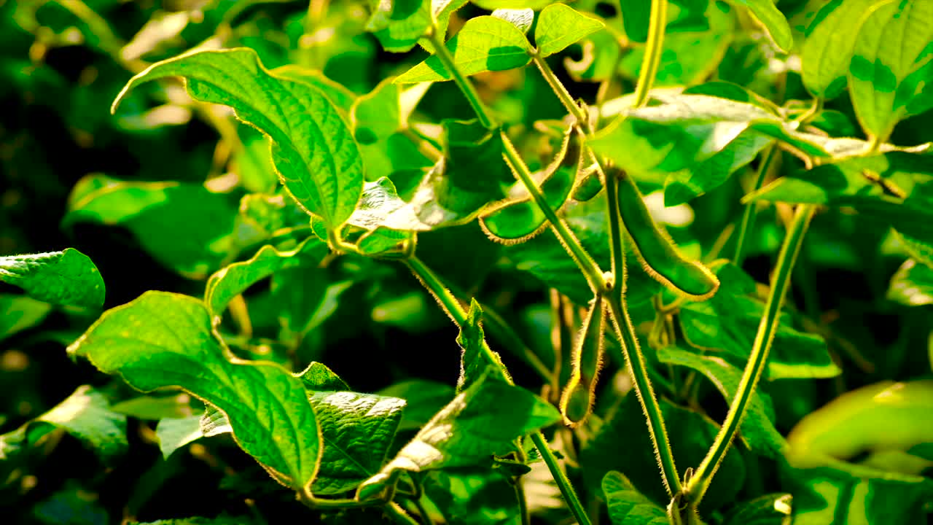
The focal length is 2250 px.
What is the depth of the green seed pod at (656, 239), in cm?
77.6
